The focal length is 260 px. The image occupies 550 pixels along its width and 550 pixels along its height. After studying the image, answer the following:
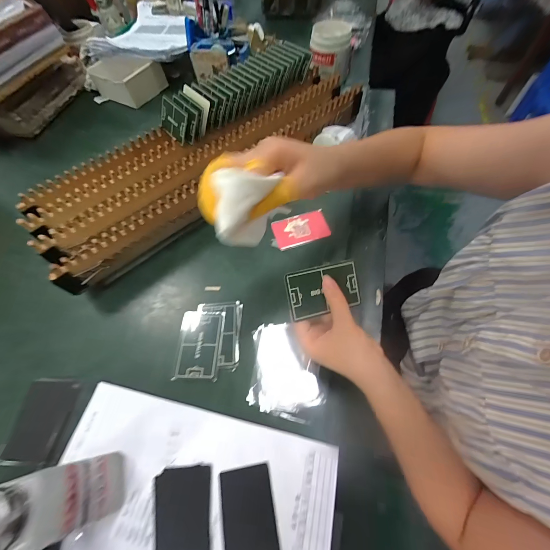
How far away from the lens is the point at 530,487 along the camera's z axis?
0.188 meters

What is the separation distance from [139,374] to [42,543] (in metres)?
0.153

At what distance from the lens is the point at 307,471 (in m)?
0.271

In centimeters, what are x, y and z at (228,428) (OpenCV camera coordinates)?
(-5.3, 17.4, 29.1)

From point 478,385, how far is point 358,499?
95.5cm

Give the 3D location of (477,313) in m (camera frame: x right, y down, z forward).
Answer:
(0.204, 0.039, 0.261)

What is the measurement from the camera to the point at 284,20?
0.840 meters

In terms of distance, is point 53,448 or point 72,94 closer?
point 53,448

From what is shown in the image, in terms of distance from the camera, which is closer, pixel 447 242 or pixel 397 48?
pixel 397 48

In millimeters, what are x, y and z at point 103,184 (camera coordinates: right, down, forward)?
(-268, -141, 402)

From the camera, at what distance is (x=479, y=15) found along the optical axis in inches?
66.77

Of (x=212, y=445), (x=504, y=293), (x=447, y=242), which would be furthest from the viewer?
(x=447, y=242)

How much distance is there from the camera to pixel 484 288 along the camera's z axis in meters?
0.252

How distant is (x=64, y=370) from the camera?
33.6cm

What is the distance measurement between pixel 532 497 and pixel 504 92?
2.787 metres

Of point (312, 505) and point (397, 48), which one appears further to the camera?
point (397, 48)

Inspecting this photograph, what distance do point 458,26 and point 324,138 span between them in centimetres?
120.1

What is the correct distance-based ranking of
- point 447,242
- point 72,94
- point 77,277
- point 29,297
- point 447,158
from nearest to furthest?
point 447,158 < point 77,277 < point 29,297 < point 72,94 < point 447,242

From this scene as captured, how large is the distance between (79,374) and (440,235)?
58.61 inches

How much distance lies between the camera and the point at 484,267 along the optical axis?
242mm

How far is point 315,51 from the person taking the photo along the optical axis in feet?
1.927

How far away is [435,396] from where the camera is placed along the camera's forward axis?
32.6cm

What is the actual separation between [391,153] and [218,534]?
0.452m
